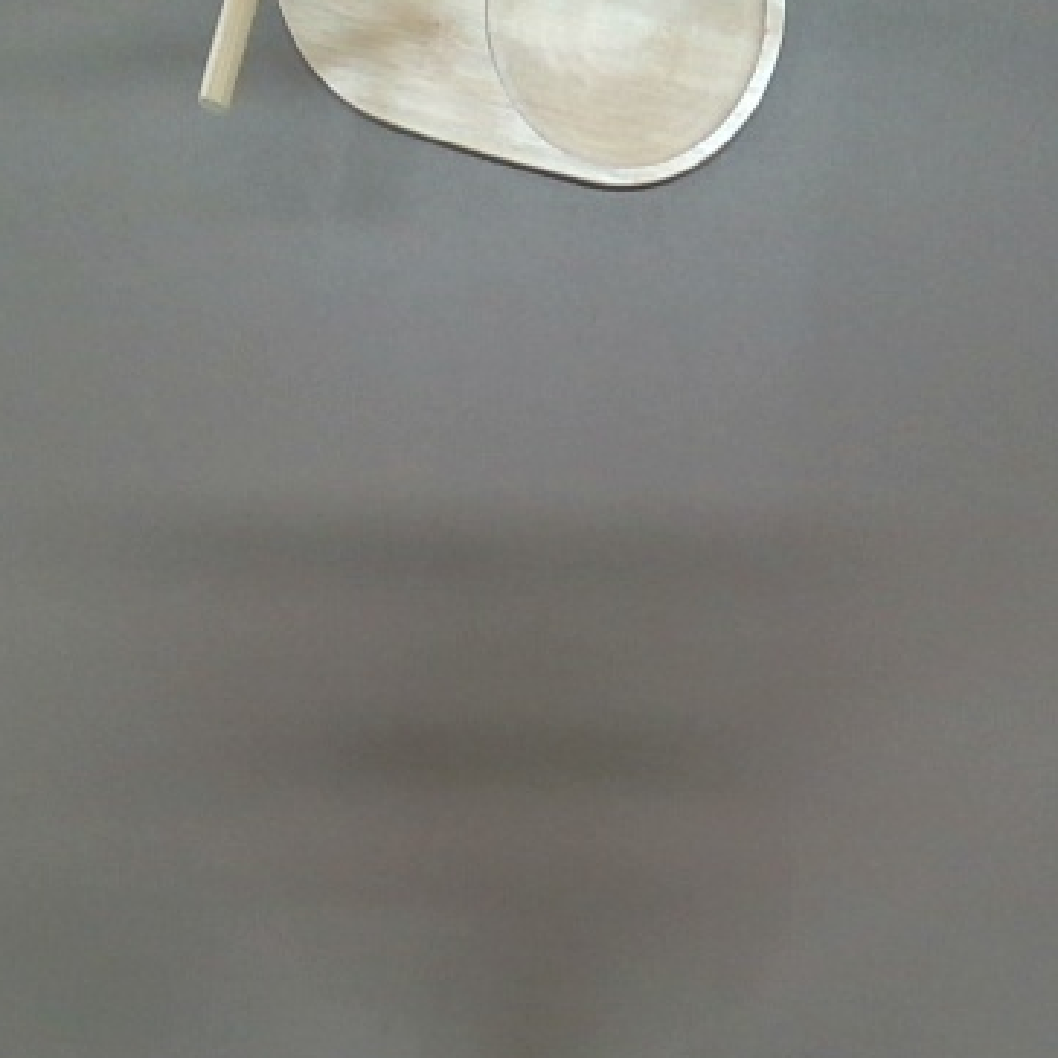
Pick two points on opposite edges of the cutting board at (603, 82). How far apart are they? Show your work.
Physical size: about 18.9 cm
Endpoints: (326, 82), (765, 82)
Size in the image = 765 - 326 = 439 px
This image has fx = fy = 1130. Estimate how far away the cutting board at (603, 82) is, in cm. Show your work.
Distance = focal length * physical size / size in the image = 1130 * 18.9 / 439 = 48.6 cm
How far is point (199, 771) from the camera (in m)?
0.597
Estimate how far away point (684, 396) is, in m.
0.533
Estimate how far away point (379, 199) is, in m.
0.500
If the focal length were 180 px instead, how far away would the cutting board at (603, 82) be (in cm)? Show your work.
Distance = focal length * physical size / size in the image = 180 * 18.9 / 439 = 7.7 cm
